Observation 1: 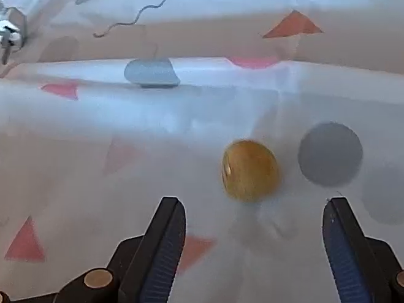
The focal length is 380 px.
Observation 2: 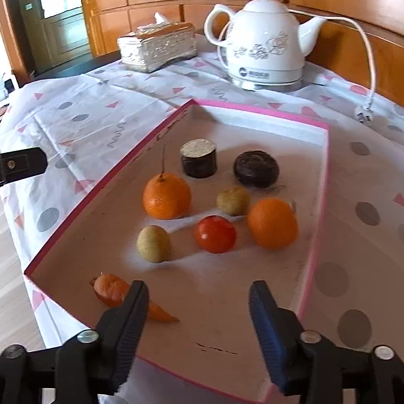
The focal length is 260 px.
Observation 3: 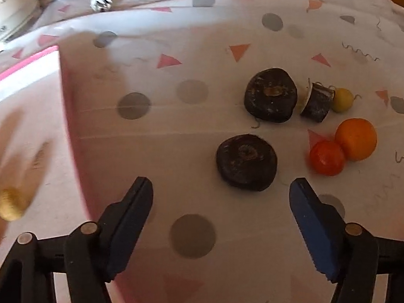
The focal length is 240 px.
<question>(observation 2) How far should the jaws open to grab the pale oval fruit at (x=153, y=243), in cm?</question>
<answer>2.5 centimetres</answer>
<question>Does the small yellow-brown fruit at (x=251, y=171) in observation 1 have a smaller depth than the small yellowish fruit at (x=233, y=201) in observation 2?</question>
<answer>Yes</answer>
